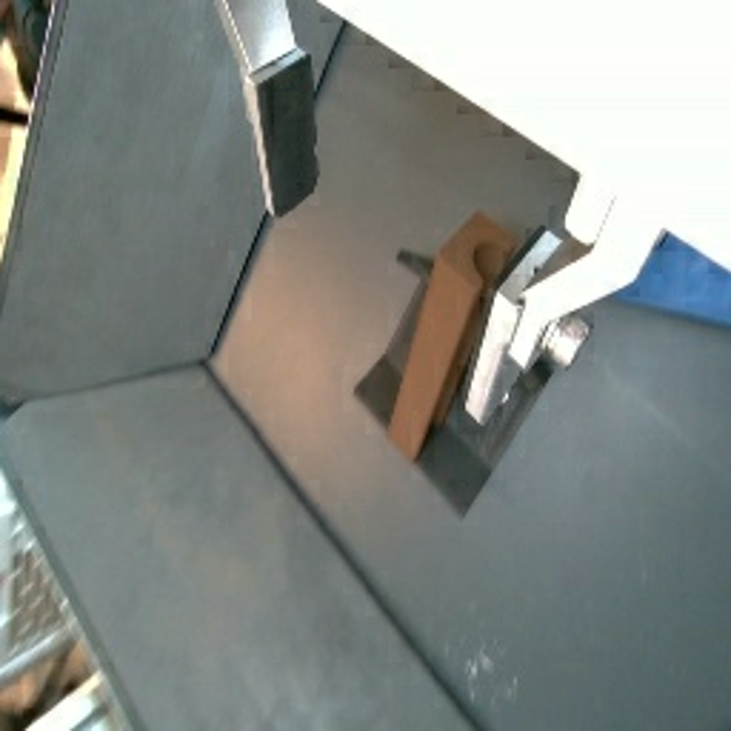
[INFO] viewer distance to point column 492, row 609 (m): 0.378
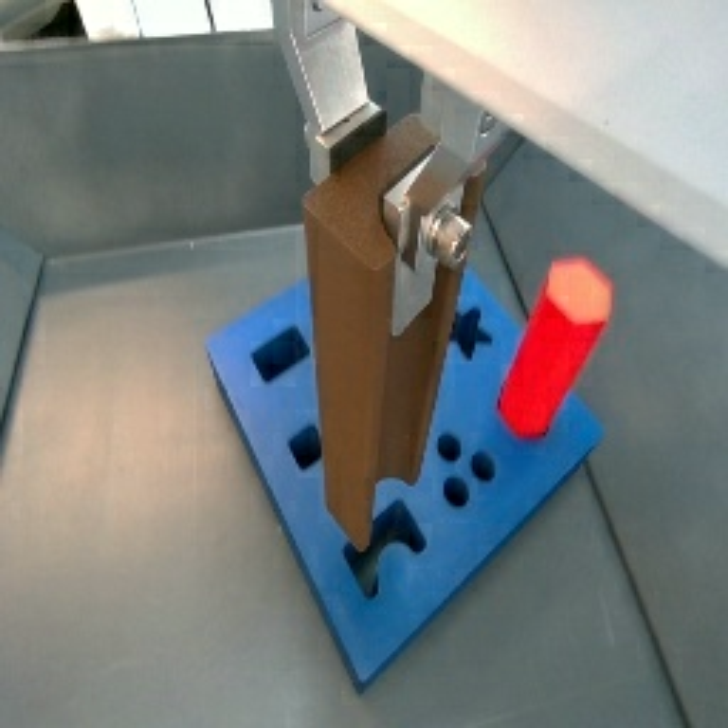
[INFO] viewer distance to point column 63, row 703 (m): 0.292
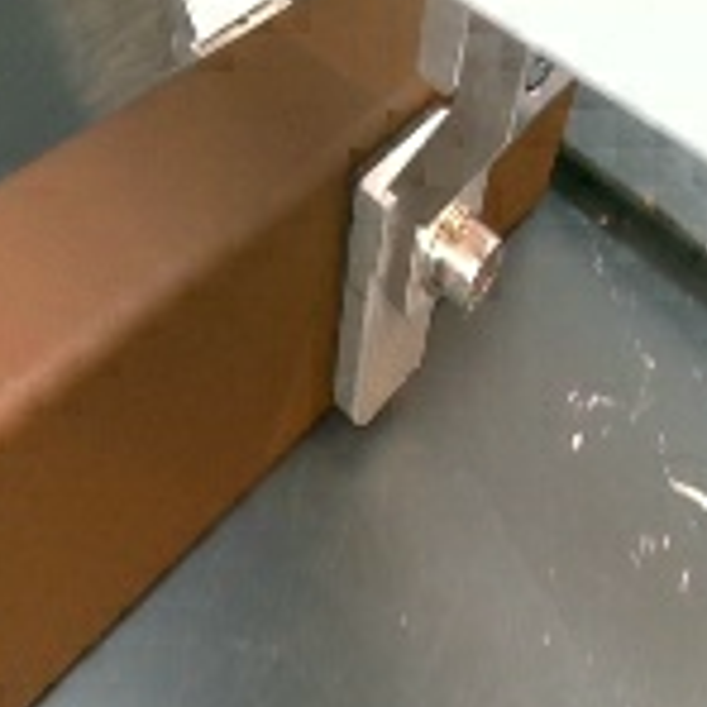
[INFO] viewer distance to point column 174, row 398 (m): 0.112
